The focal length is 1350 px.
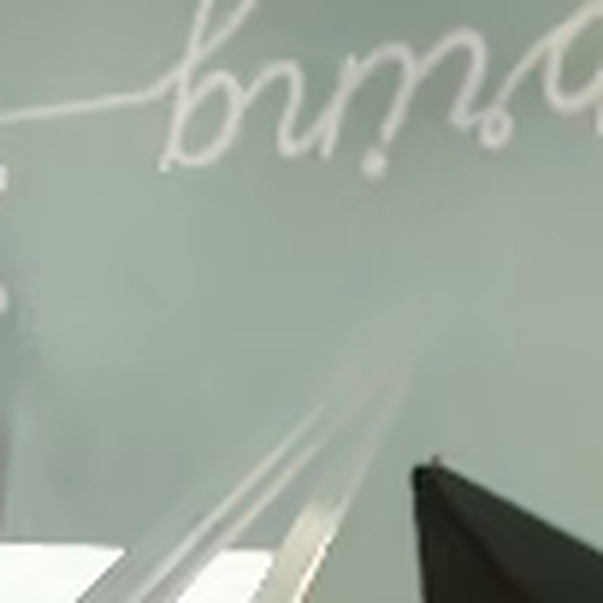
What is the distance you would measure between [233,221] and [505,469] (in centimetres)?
6.0

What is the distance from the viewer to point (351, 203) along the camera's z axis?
0.221m

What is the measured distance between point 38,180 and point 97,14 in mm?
35

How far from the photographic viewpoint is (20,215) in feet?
0.824

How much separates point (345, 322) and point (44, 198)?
0.203 ft

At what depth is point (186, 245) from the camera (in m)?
0.237

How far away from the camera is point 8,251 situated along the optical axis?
255 millimetres

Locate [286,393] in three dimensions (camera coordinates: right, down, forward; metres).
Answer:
(-0.003, 0.016, 0.239)

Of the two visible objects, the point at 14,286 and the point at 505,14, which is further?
the point at 14,286

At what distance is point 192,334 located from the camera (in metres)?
0.243

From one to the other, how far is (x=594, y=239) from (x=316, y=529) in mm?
76

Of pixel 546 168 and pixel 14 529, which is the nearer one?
pixel 546 168

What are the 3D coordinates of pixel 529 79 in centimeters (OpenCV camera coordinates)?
(3.3, -3.2, 20.1)

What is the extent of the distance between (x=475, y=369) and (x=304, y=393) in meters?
0.032

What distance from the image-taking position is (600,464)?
0.219m

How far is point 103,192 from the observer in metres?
0.241

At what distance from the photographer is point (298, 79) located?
0.217m

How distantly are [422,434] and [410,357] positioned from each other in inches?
0.54

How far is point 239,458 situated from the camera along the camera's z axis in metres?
0.249

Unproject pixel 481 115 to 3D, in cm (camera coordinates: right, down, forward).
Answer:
(2.7, -2.8, 20.6)
